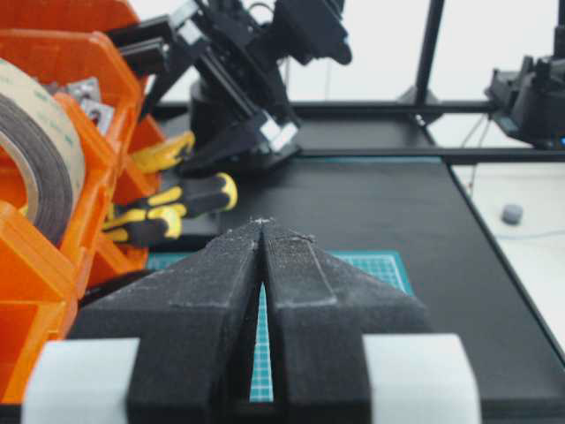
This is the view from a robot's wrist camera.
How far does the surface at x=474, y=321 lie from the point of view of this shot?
Approximately 55.3 centimeters.
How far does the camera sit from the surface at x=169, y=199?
Approximately 40.3 centimeters.
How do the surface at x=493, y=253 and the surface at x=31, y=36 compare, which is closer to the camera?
The surface at x=31, y=36.
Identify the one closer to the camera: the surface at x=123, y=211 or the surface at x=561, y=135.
The surface at x=123, y=211.
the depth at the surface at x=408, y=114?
Approximately 92.3 centimeters.
